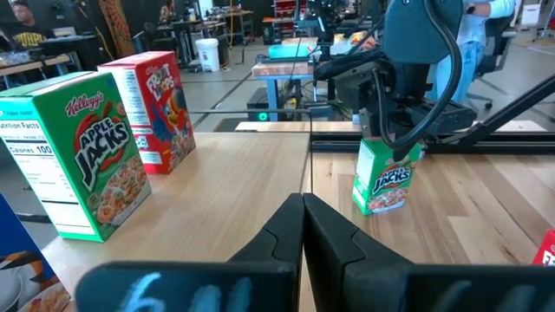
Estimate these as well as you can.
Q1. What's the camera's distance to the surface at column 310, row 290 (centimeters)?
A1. Relative to the camera, the surface at column 310, row 290 sits at a depth of 33.9cm.

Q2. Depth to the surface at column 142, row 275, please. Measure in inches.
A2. The surface at column 142, row 275 is at a depth of 1.4in.

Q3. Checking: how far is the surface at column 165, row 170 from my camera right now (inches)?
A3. The depth of the surface at column 165, row 170 is 12.2in.

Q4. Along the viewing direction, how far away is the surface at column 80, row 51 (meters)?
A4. Measured from the camera, the surface at column 80, row 51 is 3.228m away.

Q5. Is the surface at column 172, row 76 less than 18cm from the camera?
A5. No.

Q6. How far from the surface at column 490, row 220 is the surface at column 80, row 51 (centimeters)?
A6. The vector from the surface at column 80, row 51 to the surface at column 490, row 220 has a length of 407.8cm.

